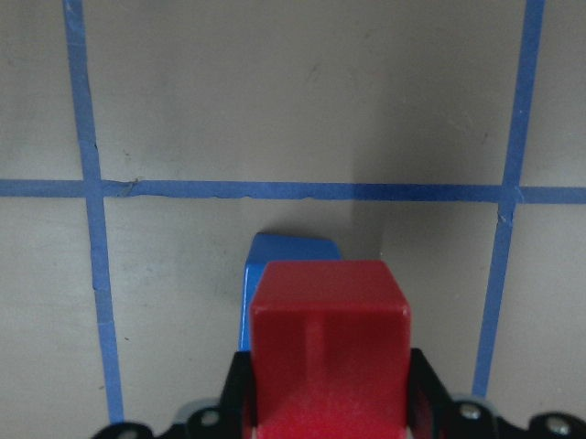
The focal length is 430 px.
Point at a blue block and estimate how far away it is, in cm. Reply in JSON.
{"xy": [269, 247], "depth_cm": 23.0}
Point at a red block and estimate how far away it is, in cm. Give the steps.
Location: (332, 319)
Endpoints: (252, 349), (409, 349)
Size in the image = 409 - 252 = 157 px
Actual size ≈ 5.0 cm
Distance = focal length * actual size / size in the image = 430 * 5.0 / 157 = 13.7 cm
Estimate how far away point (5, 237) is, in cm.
24.9
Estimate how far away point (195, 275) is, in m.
0.256
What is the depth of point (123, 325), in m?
0.264
